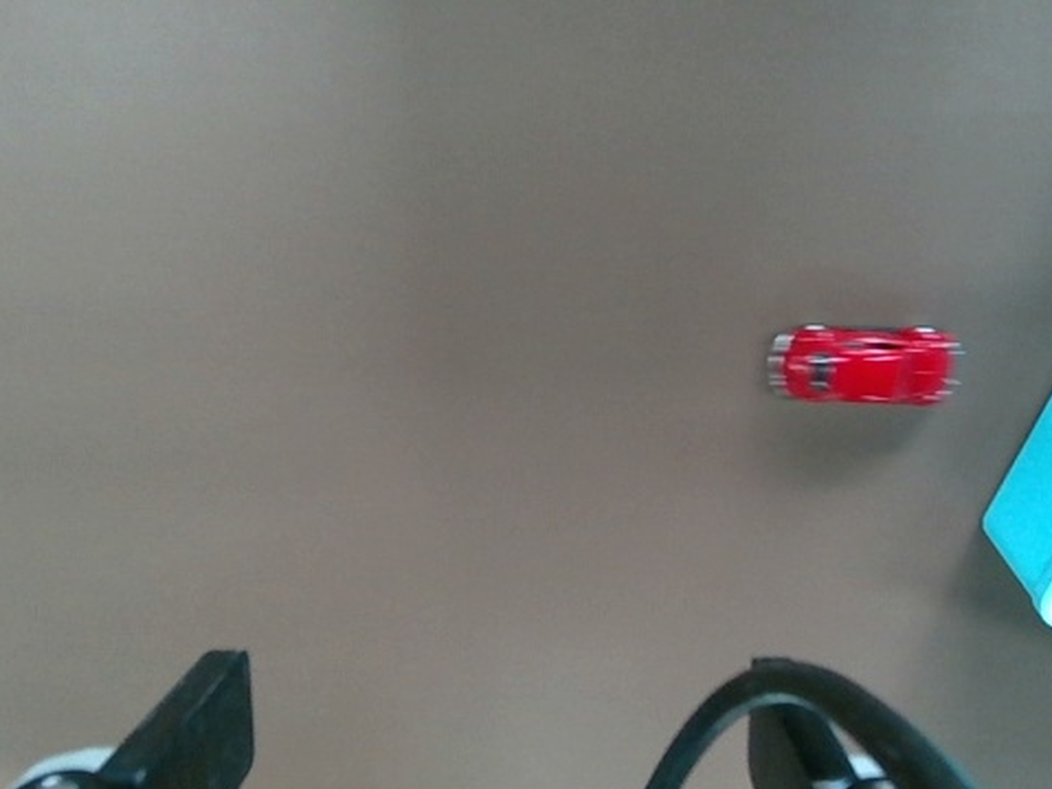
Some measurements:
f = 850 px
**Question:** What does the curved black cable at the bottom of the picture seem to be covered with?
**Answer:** Black rubber or plastic

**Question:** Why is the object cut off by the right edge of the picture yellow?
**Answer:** It isn't yellow; the object at the right edge is bright turquoise blue.

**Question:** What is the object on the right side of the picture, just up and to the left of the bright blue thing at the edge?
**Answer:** It is a small toy car.

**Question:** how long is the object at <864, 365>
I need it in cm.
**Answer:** 10.6

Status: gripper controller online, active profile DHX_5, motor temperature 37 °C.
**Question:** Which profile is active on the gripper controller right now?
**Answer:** The active profile is DHX_5.

